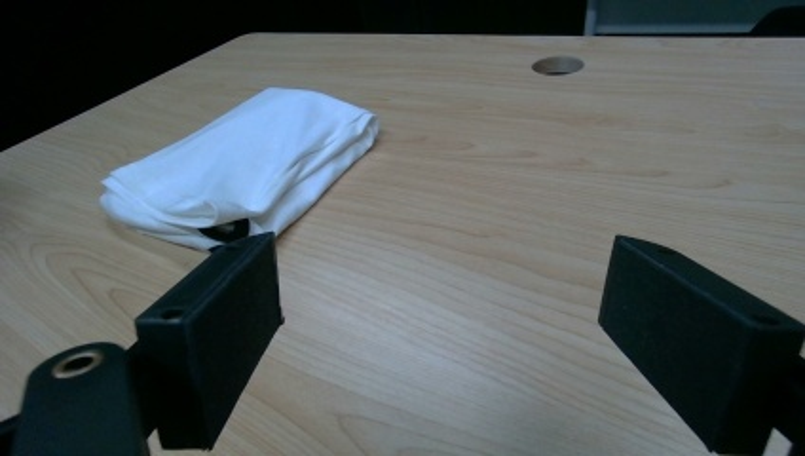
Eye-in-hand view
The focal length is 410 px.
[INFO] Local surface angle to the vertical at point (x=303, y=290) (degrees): 90°
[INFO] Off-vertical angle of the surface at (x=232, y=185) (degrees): 74°
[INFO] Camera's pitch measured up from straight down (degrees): 49°
